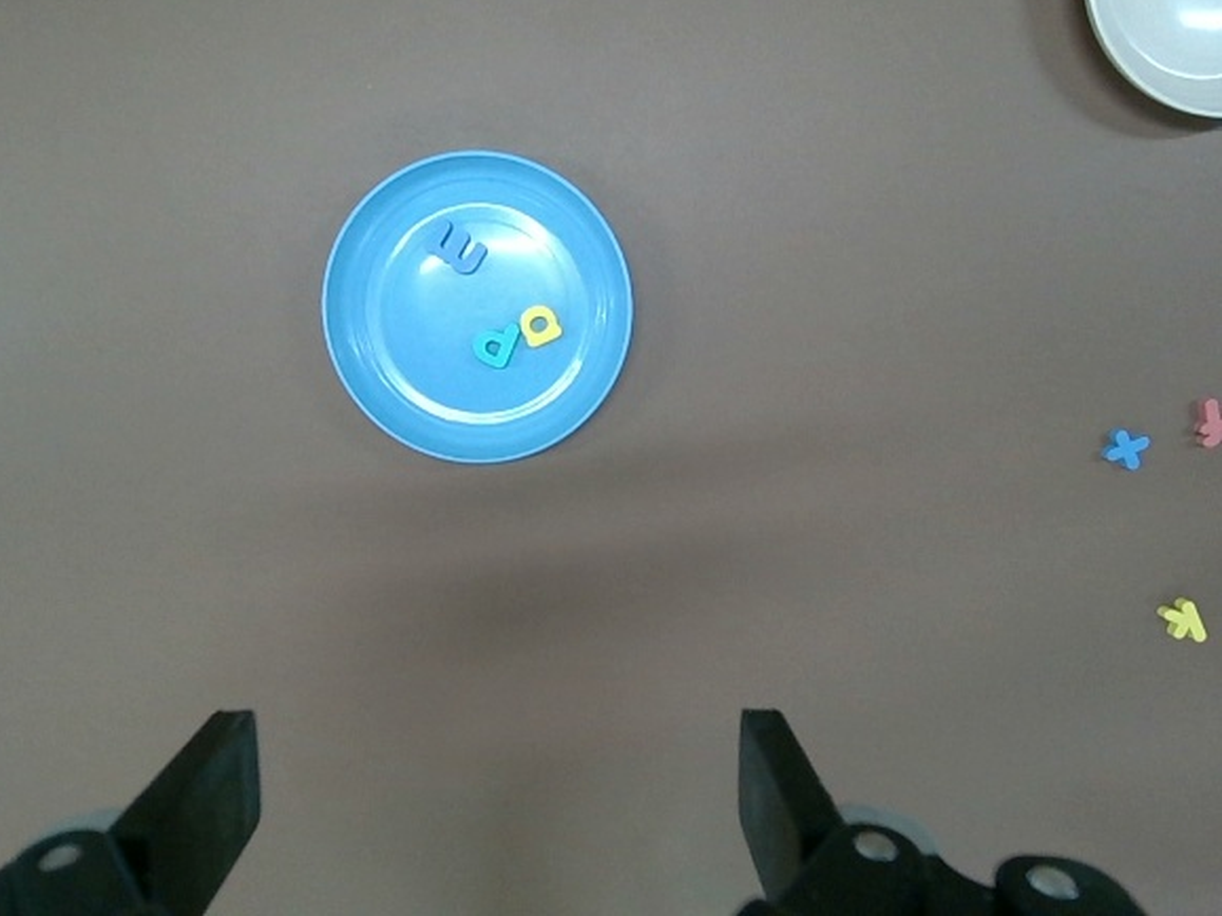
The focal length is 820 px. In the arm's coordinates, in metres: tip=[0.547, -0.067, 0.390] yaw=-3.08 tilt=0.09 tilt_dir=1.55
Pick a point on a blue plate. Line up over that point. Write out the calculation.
Blue plate: pixel (478, 283)
Going straight down, the gripper lands at: (542, 410)
Offset right in the image ≈ -0.041 m
Offset up in the image ≈ 0.084 m
Image right, in the arm's axes = (cos(yaw), sin(yaw)) = (cos(-3.08), sin(-3.08)) = (-0.998, -0.062)
Image up, in the arm's axes = (-sin(yaw), cos(yaw)) = (0.062, -0.998)
Move = offset right × image right + offset up × image up = -0.041 × (-0.998, -0.062) + 0.084 × (0.062, -0.998) = (0.046, -0.081) m
Target = tip + move = (0.547, -0.067) + (0.046, -0.081) = (0.593, -0.148) m
Distance to move = √(0.046² + (-0.081)²) = 0.093 m
Lined up already (within 0.02 m)? 0.093 ≥ 0.02, so no
